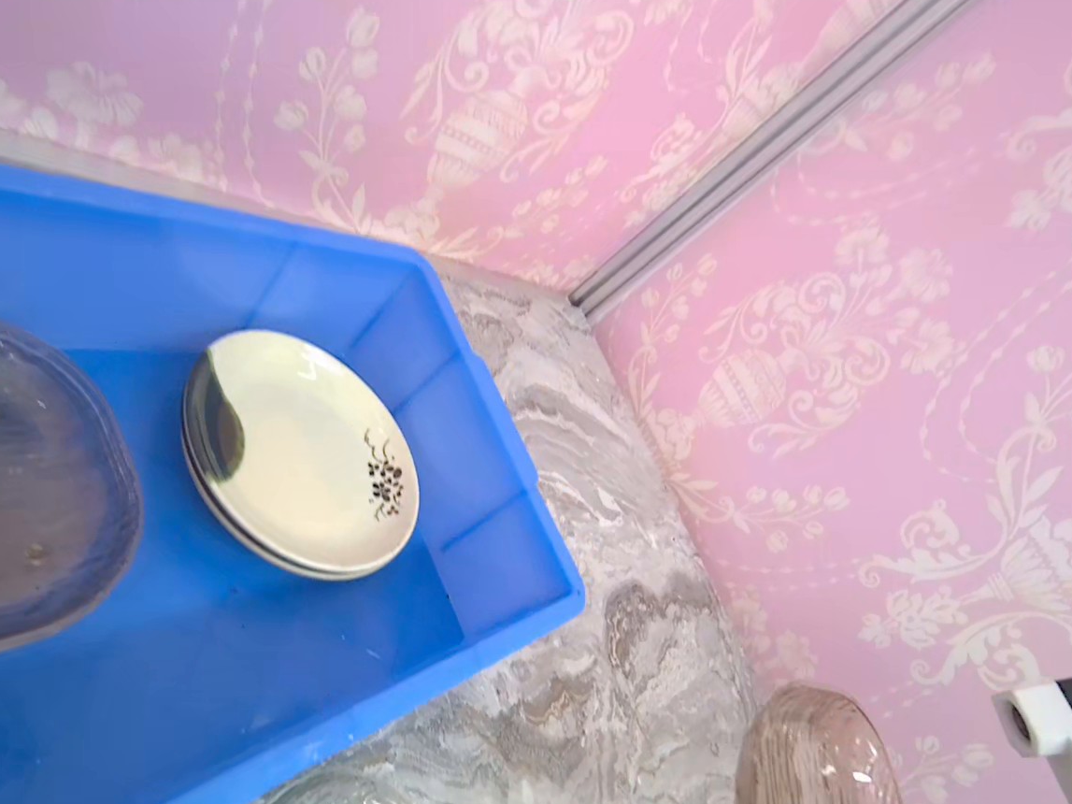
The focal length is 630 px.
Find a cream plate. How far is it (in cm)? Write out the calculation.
Pixel: (295, 442)
Opposite edges: (195, 370), (403, 545)
Size in pixels = √((403 - 195)² + (545 - 370)²) = 272 px
Physical size ≈ 14.7 cm
Depth = focal length · physical size / size in pixels = 630 · 14.7 / 272 = 34.0 cm
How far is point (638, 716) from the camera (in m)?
0.52
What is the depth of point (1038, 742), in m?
0.31
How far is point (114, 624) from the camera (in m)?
0.28
